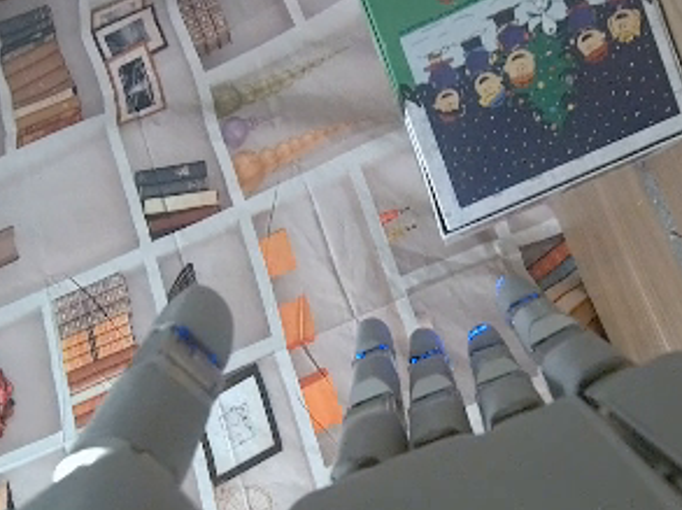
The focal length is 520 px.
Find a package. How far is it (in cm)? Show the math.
Location: (510, 3)
Opposite edges: (399, 91), (656, 0)
Size in pixels = sqrt((656 - 399)^2 + (91 - 0)^2) = 273 px
Real size: about 14.7 cm
Distance = focal length * real size / size in pixels = 520 * 14.7 / 273 = 28.0 cm
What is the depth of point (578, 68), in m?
0.288
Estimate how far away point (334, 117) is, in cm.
70.1
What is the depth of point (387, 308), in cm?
63.2
